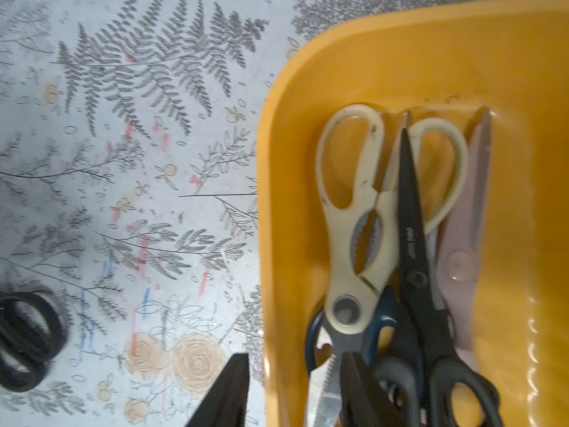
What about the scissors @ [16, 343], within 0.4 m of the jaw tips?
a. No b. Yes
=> b.
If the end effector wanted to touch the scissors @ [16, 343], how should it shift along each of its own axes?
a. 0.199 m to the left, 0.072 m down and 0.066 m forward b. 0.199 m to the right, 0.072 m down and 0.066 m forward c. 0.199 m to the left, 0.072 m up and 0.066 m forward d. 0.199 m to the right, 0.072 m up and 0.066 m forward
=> a.
